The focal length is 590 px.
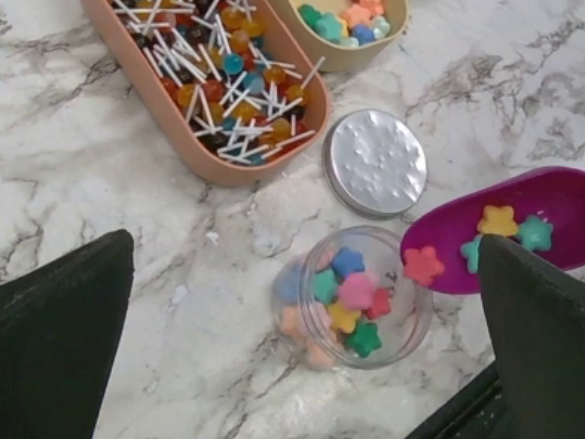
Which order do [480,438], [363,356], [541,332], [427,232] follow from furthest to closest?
[480,438]
[363,356]
[427,232]
[541,332]

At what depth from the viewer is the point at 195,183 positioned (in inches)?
15.10

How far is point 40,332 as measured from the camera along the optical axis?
0.348 feet

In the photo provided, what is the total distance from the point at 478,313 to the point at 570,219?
0.139 m

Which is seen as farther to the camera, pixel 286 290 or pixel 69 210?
pixel 286 290

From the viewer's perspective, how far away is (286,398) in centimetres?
37.0

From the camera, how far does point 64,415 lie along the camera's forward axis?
117 mm

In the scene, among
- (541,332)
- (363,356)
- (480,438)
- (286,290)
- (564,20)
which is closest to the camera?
(541,332)

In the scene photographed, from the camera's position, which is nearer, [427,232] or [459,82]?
[427,232]

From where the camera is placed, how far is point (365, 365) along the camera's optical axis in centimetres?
36.0

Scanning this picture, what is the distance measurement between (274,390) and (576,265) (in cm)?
19.2

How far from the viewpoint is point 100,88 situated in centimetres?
37.6

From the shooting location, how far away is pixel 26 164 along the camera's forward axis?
13.73 inches

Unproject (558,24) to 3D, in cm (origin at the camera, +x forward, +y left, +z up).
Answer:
(56.8, -27.4, 20.0)

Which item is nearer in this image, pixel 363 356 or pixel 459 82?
pixel 363 356

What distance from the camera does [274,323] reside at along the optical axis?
379 millimetres

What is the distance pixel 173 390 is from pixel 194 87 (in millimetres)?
183

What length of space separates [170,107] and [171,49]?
5.0cm

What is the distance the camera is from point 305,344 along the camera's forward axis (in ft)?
1.245

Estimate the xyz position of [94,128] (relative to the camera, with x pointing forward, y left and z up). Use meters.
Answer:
(0.369, 0.123, 0.057)

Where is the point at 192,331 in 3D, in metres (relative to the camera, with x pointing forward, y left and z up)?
(0.359, 0.059, -0.066)

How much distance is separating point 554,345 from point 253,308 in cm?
28.8

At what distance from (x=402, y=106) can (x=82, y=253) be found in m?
0.374
